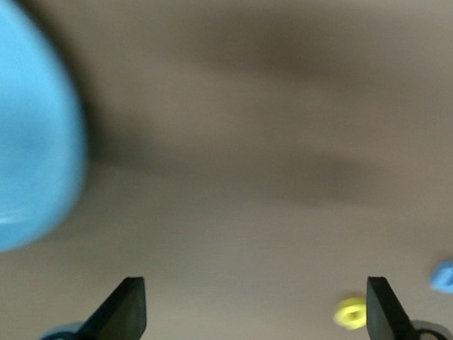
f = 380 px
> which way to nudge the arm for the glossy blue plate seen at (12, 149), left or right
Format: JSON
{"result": "left"}
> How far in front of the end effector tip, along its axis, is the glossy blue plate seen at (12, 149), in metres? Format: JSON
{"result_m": 0.063}
